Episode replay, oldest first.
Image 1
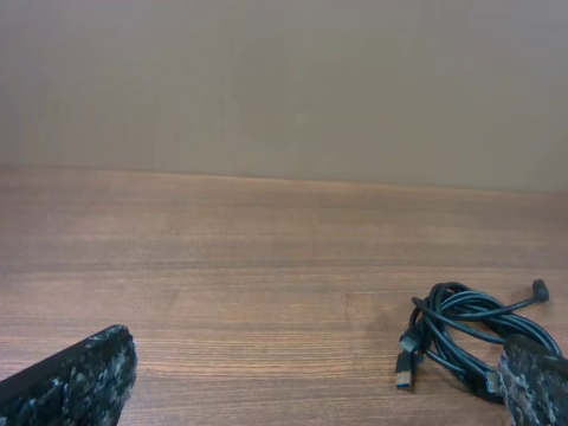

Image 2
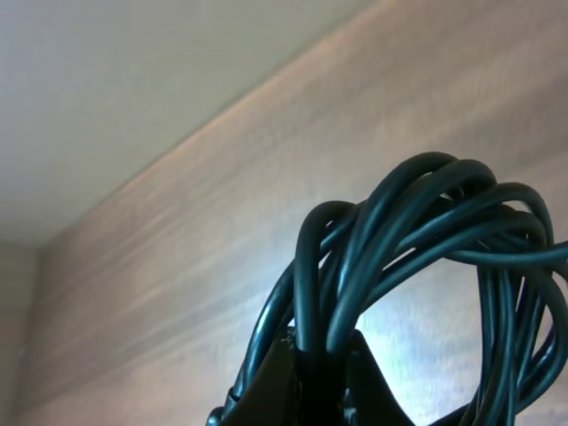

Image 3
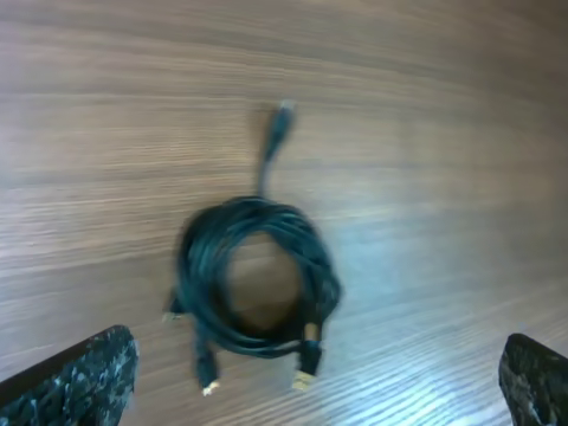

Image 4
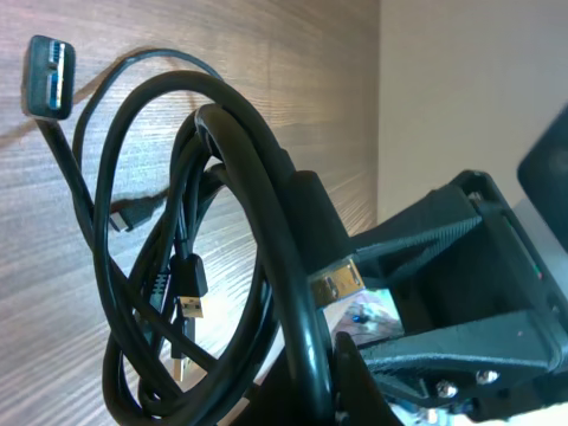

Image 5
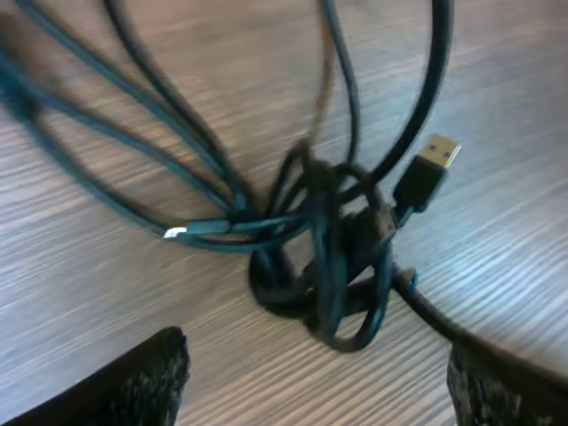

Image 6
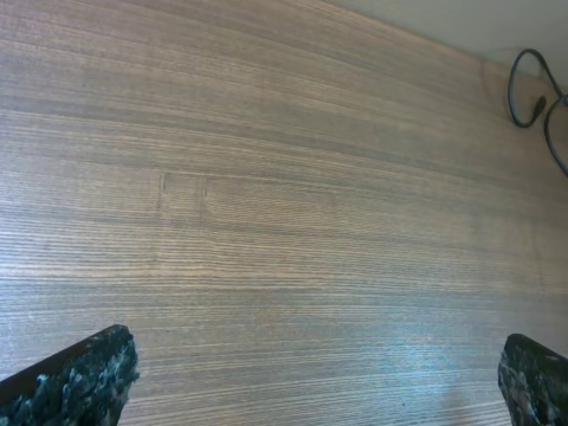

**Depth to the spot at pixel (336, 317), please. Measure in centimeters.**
Around 36.1 cm.

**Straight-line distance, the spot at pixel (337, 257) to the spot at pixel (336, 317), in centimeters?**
Around 5.9 cm.

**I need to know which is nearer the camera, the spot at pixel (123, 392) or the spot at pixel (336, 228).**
The spot at pixel (123, 392).

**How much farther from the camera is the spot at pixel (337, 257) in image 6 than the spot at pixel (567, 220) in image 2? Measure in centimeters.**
16.9 cm.

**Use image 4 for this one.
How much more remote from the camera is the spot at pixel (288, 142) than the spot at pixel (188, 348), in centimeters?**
Around 36.4 cm.

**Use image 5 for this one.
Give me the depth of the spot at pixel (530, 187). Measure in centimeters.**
Around 29.0 cm.

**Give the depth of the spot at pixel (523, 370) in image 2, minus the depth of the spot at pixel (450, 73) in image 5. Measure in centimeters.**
-12.5 cm.

